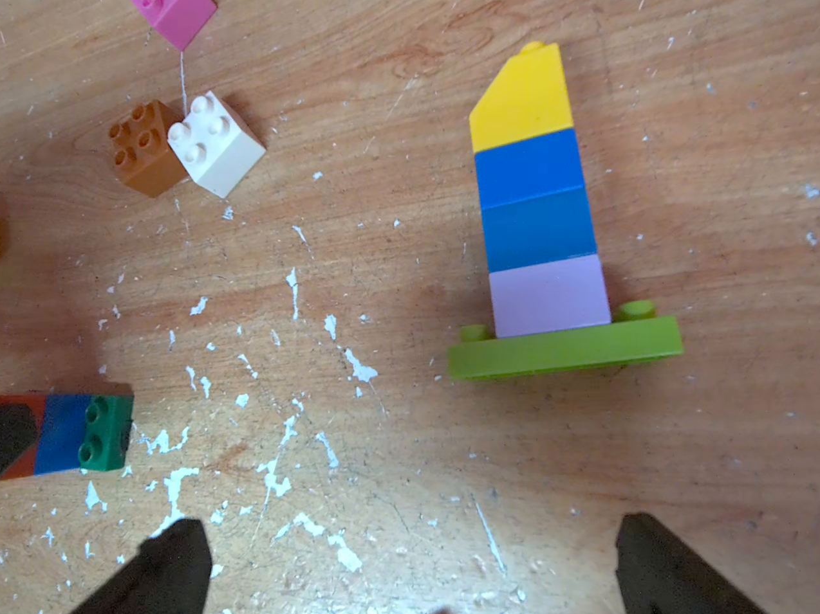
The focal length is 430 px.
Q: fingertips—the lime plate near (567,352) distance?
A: That's about 2.5 inches.
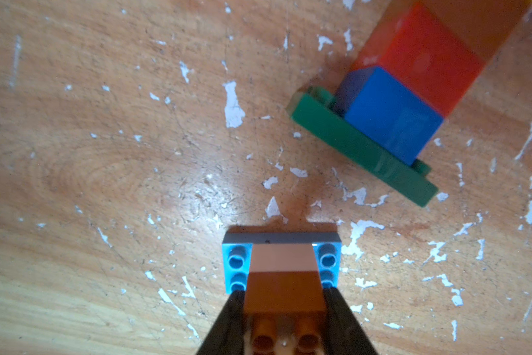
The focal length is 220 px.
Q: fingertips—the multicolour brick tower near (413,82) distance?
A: That's about 3.5 inches.
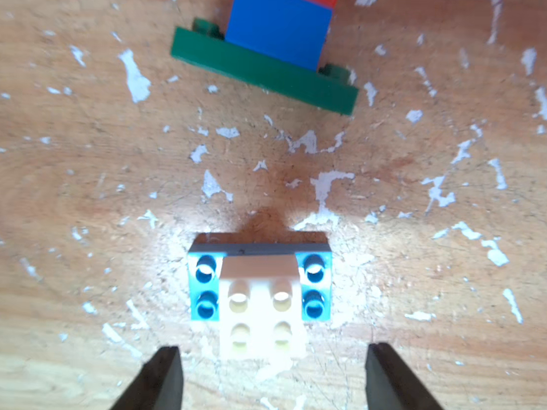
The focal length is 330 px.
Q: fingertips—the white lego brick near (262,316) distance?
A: That's about 1.2 inches.
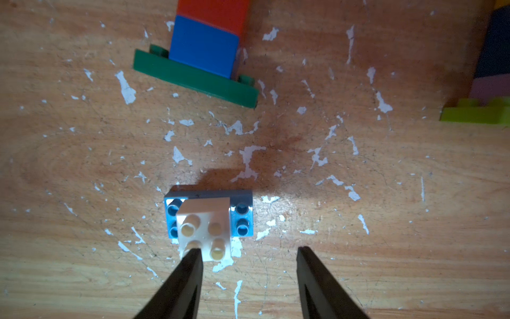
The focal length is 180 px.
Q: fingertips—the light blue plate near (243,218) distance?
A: That's about 1.3 inches.
